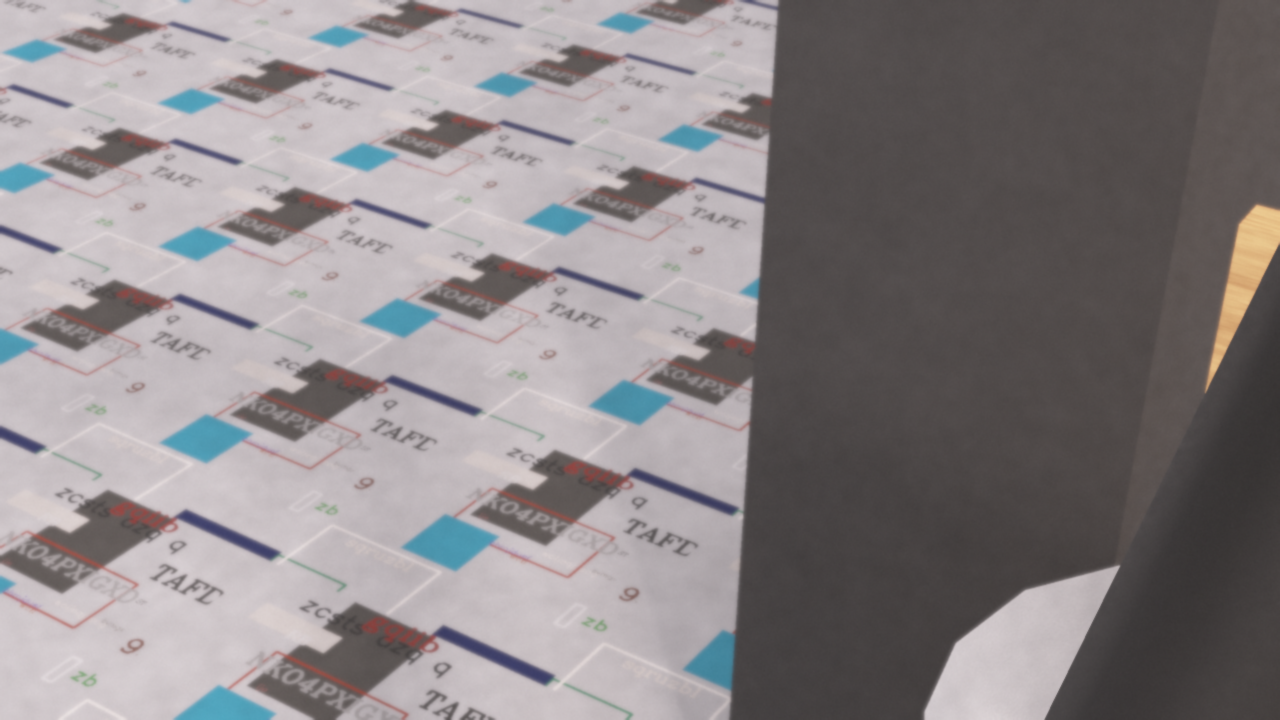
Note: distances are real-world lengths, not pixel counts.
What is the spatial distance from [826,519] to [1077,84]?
41.4 centimetres

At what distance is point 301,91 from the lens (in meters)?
3.15

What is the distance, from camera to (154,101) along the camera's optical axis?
3.09 meters

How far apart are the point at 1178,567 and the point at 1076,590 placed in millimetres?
81

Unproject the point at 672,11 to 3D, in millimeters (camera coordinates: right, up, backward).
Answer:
(57, 616, -3508)

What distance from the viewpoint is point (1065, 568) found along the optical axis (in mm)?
1399

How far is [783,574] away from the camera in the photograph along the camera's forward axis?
155.0cm

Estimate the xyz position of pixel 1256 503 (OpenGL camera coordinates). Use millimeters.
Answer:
(107, -25, -345)

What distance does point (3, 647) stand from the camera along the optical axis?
1.93 metres

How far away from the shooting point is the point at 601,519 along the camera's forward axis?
214.9 centimetres

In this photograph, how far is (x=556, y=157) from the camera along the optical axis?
116.45 inches

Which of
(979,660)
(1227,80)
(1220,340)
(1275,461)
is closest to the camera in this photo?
(1275,461)

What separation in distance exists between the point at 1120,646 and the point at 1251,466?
0.05 m

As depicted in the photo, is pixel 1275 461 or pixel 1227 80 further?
pixel 1227 80

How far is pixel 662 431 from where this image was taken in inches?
90.81

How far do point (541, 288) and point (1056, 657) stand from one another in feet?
7.19

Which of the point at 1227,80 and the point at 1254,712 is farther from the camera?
the point at 1227,80

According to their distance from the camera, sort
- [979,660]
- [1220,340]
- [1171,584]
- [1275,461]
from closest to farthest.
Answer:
[1275,461] → [1171,584] → [979,660] → [1220,340]

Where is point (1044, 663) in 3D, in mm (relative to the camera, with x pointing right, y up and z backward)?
(87, -65, -425)

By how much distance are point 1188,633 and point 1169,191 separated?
3.017 ft

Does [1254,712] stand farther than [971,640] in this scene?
No

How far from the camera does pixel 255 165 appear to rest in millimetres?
2902
